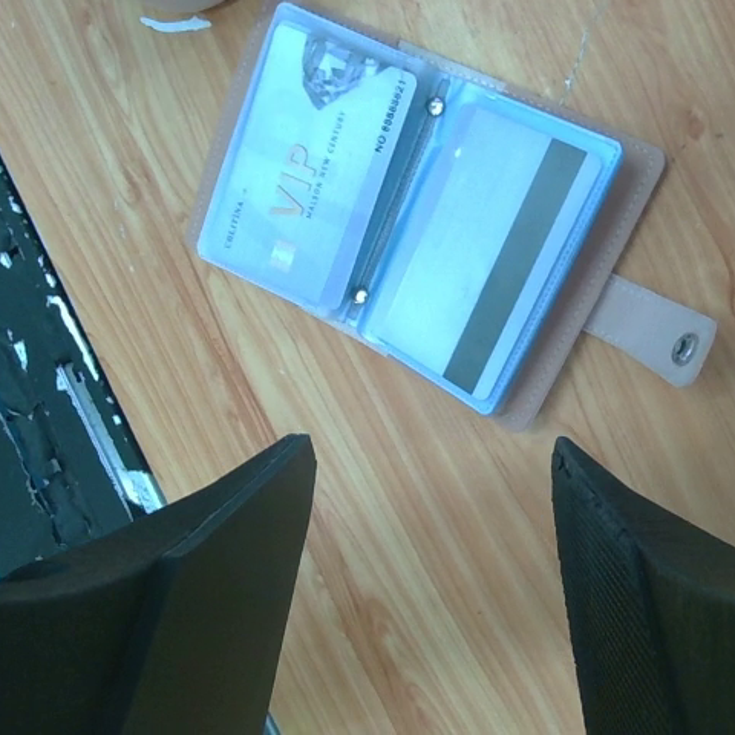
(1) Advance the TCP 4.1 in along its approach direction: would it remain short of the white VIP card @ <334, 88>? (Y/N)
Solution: Y
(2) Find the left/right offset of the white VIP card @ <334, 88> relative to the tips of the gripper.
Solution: About 3 cm to the left, I think.
